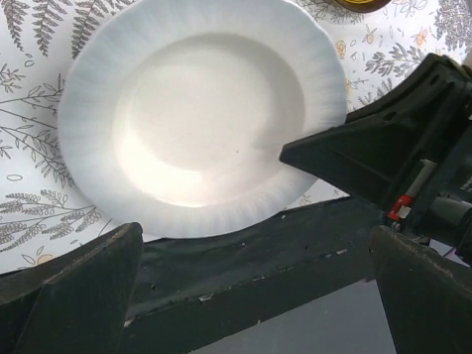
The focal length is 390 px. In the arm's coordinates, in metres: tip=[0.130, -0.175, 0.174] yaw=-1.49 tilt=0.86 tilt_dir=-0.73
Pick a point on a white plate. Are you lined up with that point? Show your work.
White plate: pixel (188, 93)
Going straight down, the gripper lands at: (121, 161)
Offset right in the image ≈ 0.043 m
Offset up in the image ≈ 0.042 m
Image right, in the arm's axes = (cos(yaw), sin(yaw)) = (cos(-1.49), sin(-1.49)) = (0.081, -0.997)
Image up, in the arm's axes = (-sin(yaw), cos(yaw)) = (0.997, 0.081)
Move = offset right · image right + offset up · image up = 0.043 · (0.081, -0.997) + 0.042 · (0.997, 0.081) = (0.045, -0.039) m
Goal = tip + move = (0.130, -0.175) + (0.045, -0.039) = (0.175, -0.214) m
Length of the move = √(0.045² + (-0.039)²) = 0.060 m
Lined up (within 0.02 m)? 0.060 ≥ 0.02, so no
